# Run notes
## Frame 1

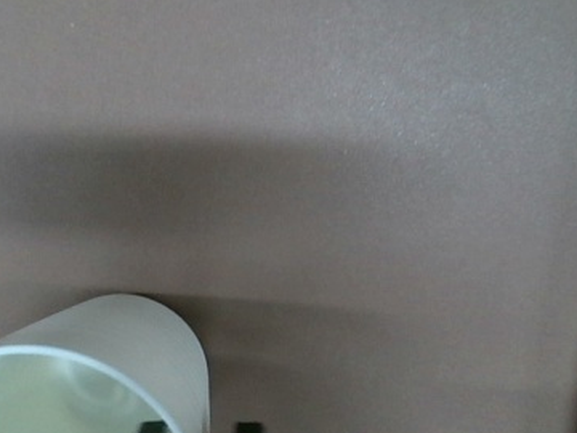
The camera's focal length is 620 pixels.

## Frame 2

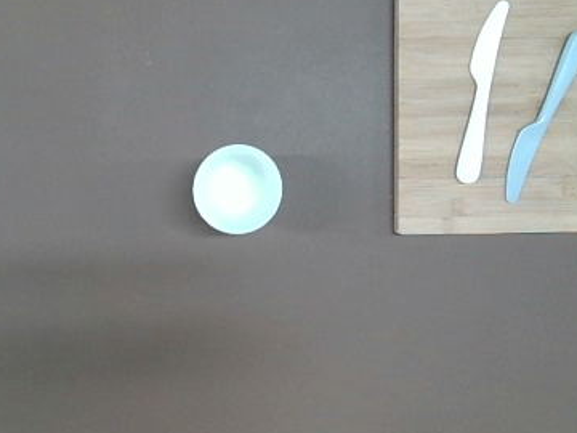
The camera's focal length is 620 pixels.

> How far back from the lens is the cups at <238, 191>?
58.0 centimeters
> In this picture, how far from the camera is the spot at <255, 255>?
61.6 centimeters
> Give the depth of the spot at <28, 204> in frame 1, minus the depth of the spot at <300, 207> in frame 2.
-41.1 centimeters
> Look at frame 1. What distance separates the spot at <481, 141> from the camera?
20.2 centimeters
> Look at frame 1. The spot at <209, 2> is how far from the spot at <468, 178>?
10.0 centimeters
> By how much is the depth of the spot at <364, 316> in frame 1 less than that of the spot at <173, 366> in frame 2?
40.9 centimeters
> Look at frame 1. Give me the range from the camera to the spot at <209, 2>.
19.6 centimeters
